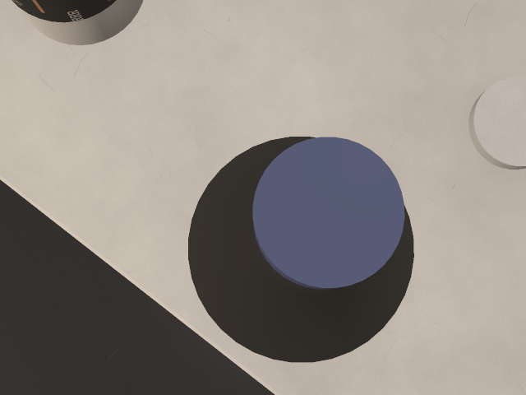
How far away does the bottle at (311, 239) sit from the point where this was shot?
1: 86 mm
2: 162 mm
2: 162 mm
What's the camera-distance offset of the surface at (80, 370) beyond the surface at (214, 98)?
1: 219 mm
2: 645 mm
3: 376 mm
2: 645 mm
What depth does the camera see the surface at (511, 145) at?
1: 458 mm
2: 978 mm
3: 669 mm
4: 313 mm
1: 458 mm
Estimate how far from the lens the surface at (80, 294) is.
1: 1130 mm
2: 2369 mm
1: 1130 mm
What's the distance from my viewpoint to the surface at (517, 4)?
1: 784 mm
2: 1281 mm
3: 2093 mm
4: 480 mm
4: 480 mm
How far from the camera would you say the surface at (523, 147) is?
1: 3163 mm
2: 458 mm
3: 1660 mm
4: 872 mm
2: 458 mm
how far away is the bottle at (311, 239) from the surface at (80, 370)
1: 473 mm
2: 221 mm
3: 103 mm
4: 1016 mm
4: 1016 mm
Check whether the distance from the camera to the surface at (448, 230) is below 600 mm.
1: Yes
2: No
1: Yes
